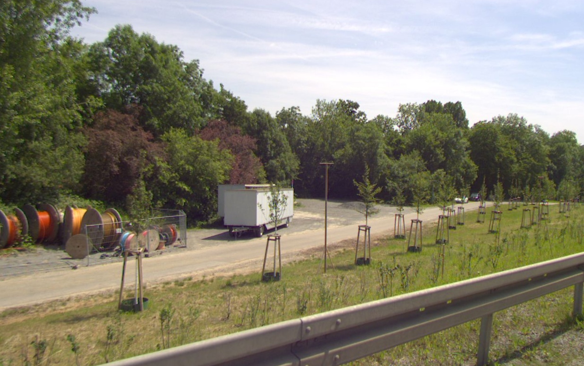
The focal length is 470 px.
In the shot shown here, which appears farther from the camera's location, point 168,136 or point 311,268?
point 168,136

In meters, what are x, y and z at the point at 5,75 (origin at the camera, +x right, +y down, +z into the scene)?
(-15.47, -5.56, 25.48)

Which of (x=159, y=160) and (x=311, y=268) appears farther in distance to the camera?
(x=159, y=160)

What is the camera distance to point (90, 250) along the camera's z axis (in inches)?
965

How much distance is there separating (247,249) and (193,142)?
16501 mm

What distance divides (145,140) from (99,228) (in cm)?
1337

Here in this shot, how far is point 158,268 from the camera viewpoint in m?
21.9

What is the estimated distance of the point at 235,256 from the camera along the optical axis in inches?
1003

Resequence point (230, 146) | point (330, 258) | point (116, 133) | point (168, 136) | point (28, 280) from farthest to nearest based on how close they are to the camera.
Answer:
point (230, 146)
point (168, 136)
point (116, 133)
point (330, 258)
point (28, 280)

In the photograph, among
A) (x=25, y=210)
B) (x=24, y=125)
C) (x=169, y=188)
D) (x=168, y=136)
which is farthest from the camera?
(x=168, y=136)

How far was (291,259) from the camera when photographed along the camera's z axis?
2604 cm

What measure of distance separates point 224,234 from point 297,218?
601 inches

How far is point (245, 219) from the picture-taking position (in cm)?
3274

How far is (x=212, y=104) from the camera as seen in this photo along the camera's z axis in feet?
210

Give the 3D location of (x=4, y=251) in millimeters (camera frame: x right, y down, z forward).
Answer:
(-15446, 3528, 25336)

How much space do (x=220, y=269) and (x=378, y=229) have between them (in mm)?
20554

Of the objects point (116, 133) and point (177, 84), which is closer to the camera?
point (116, 133)

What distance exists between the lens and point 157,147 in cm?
3979

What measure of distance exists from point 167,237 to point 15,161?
11328mm

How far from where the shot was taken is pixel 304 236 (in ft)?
113

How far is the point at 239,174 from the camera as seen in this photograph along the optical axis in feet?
170

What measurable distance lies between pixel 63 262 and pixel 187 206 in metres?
15.9

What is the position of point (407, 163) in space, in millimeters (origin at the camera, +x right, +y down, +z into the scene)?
(19089, -3158, 77175)
